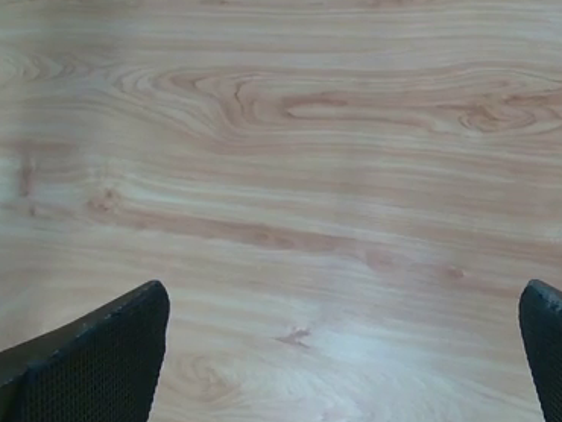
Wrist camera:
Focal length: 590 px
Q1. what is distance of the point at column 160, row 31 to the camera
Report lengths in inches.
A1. Roughly 19 inches.

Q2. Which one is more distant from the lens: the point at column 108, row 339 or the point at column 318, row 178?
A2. The point at column 318, row 178.

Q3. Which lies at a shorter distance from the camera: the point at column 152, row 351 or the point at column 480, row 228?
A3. The point at column 152, row 351.

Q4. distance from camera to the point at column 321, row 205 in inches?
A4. Roughly 15 inches.

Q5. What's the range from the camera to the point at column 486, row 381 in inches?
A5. Roughly 13 inches.

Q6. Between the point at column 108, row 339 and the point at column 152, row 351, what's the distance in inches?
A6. Roughly 1 inch.

